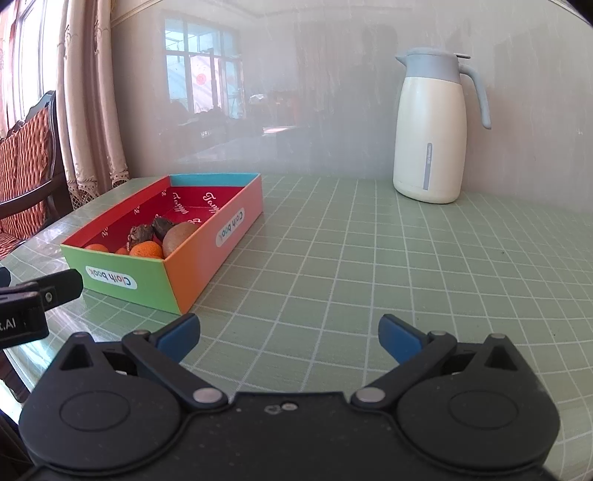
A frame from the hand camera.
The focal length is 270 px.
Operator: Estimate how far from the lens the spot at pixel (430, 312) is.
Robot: Around 21.4 cm
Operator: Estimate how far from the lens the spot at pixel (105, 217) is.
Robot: Around 29.4 cm
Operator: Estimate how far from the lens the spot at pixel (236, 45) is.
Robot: Around 48.9 cm
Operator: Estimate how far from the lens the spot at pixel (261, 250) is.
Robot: Around 31.5 cm
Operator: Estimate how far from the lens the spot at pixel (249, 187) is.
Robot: Around 34.3 cm
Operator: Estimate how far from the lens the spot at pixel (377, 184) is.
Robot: Around 50.7 cm
